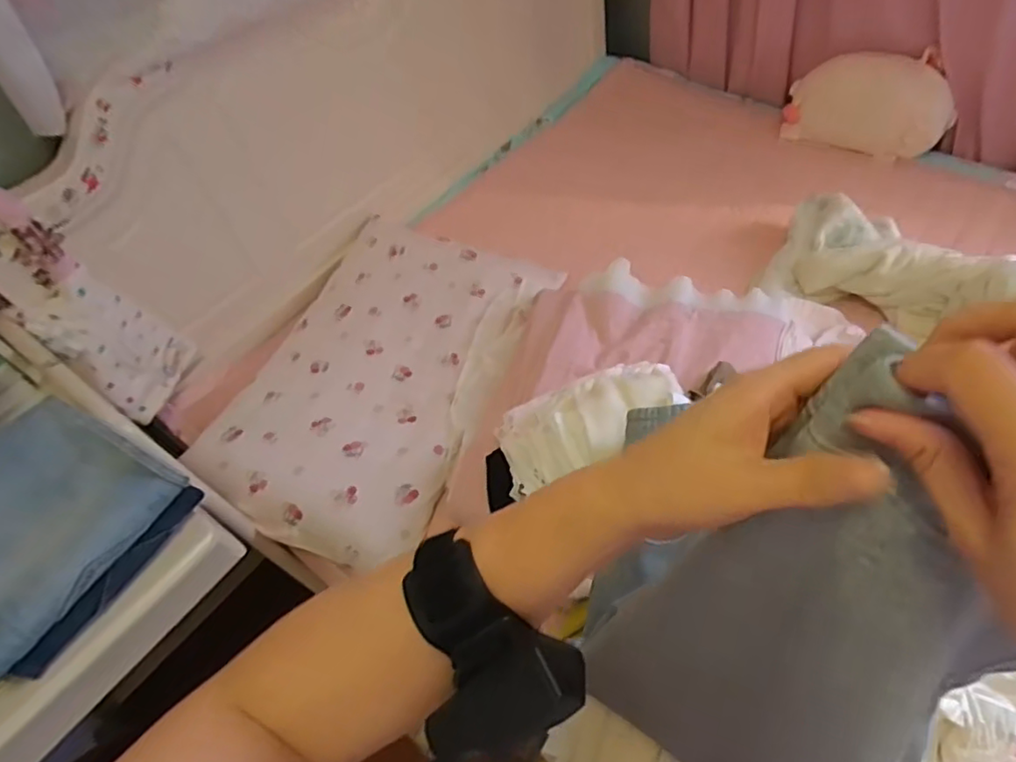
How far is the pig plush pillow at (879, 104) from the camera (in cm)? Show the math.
Opposite edges: (782, 115), (955, 103)
Physical size ≈ 39.2 cm
Size in pixels = √((955 - 782)² + (115 - 103)²) = 173 px
Focal length ≈ 610 px
Depth = focal length × physical size / size in pixels = 610 × 39.2 / 173 = 138.2 cm
